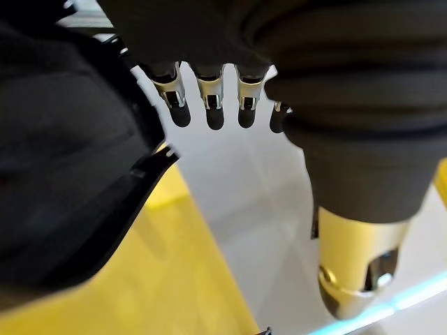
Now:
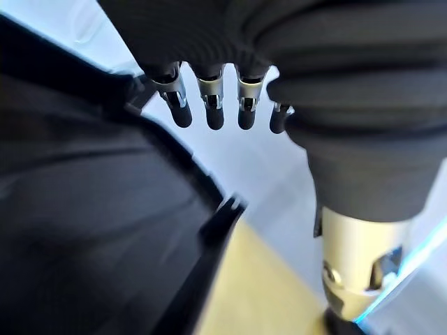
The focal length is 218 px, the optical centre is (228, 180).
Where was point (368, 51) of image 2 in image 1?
on the gripper
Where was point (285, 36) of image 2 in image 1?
on the gripper
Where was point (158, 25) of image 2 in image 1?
on the gripper
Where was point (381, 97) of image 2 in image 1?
on the gripper
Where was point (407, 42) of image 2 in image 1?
on the gripper
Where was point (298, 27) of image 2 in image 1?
on the gripper
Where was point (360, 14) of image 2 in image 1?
on the gripper
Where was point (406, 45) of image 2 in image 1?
on the gripper
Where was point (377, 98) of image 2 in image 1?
on the gripper
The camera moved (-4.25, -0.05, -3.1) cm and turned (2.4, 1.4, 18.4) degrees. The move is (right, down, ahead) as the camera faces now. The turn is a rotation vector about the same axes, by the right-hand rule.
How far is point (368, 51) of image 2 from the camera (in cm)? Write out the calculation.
Same point in image 1: it moves with the camera, so can't triangulate
Depth: about 4.6 cm
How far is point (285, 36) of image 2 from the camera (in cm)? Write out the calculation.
Same point in image 1: it moves with the camera, so can't triangulate
Depth: about 5.2 cm
